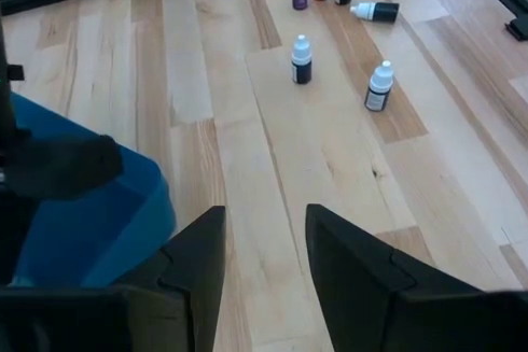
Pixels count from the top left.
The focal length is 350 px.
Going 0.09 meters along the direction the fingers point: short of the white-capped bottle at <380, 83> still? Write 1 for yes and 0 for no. 1
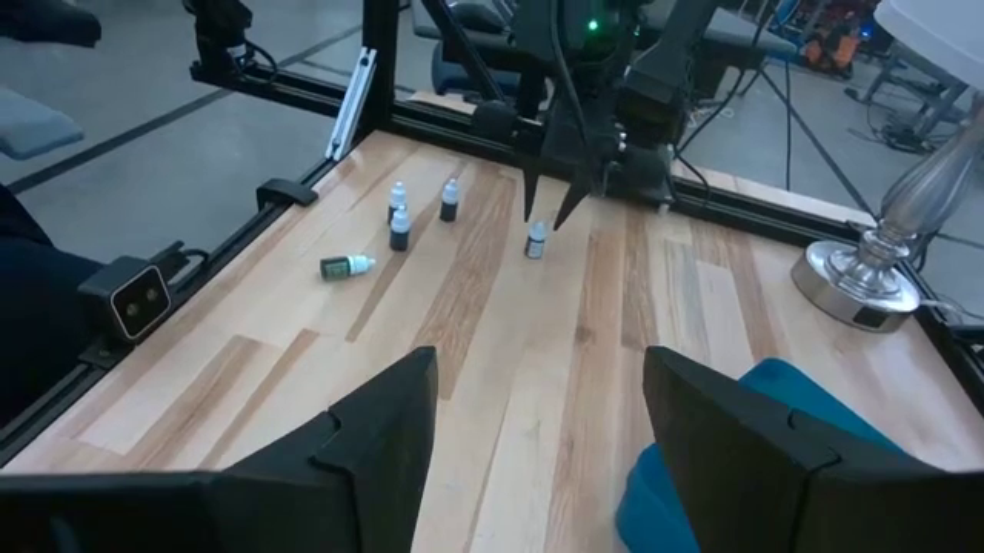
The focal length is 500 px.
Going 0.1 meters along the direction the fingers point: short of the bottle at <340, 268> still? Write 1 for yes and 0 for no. 1
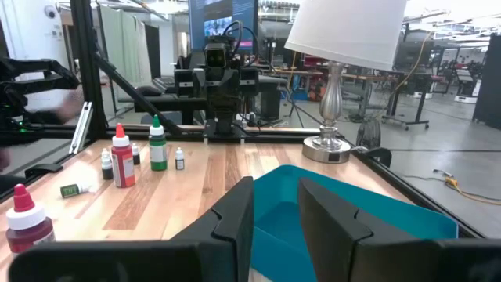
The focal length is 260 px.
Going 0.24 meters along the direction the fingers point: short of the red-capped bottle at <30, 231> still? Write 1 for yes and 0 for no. 0
